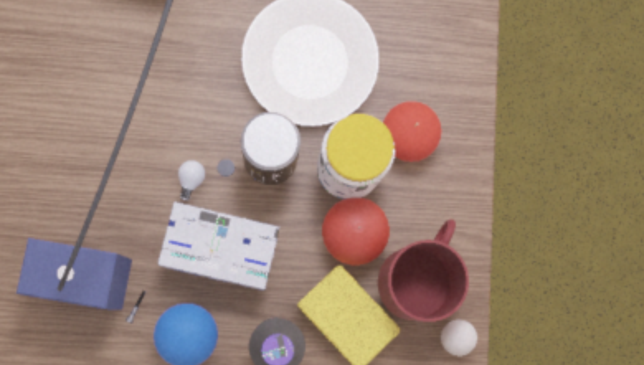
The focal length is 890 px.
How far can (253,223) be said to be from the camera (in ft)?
3.333

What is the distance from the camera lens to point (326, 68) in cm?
111.6

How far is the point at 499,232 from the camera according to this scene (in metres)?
2.035

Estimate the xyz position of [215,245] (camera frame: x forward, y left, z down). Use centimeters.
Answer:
(101.0, 12.1, 7.2)

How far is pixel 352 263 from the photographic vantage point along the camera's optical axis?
3.415 ft

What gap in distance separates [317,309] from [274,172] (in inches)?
6.78

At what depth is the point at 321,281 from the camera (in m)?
1.048

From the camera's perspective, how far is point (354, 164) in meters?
0.957

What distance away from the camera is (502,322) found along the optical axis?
78.93 inches

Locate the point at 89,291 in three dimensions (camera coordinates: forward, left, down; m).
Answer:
(0.953, 0.249, 0.117)

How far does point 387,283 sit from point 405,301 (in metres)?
0.095

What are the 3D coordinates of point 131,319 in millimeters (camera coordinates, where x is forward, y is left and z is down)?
(1053, 226, 163)

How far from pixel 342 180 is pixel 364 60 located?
0.206 metres

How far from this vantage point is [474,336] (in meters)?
1.046

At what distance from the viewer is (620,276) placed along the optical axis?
203.6cm
